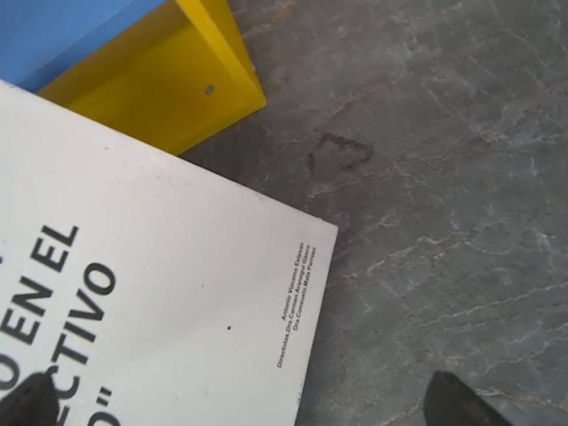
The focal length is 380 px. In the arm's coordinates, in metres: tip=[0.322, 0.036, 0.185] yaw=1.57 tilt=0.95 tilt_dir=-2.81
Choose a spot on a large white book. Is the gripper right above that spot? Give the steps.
Large white book: at (34, 244)
Where the gripper would land: (350, 368)
Gap right in the picture ≈ -0.109 m
Gap up in the picture ≈ 0.052 m
Picture right, in the arm's axes = (cos(yaw), sin(yaw)) = (cos(1.57), sin(1.57)) = (0.001, 1.000)
Picture up, in the arm's axes = (-sin(yaw), cos(yaw)) = (-1.000, 0.001)
Move = gap right · picture right + gap up · picture up = -0.109 · (0.001, 1.000) + 0.052 · (-1.000, 0.001) = (-0.052, -0.109) m
Goal = tip + move = (0.322, 0.036) + (-0.052, -0.109) = (0.270, -0.073) m
Length of the move = √((-0.052)² + (-0.109)²) = 0.121 m
Lined up (within 0.02 m)? 0.121 ≥ 0.02, so no
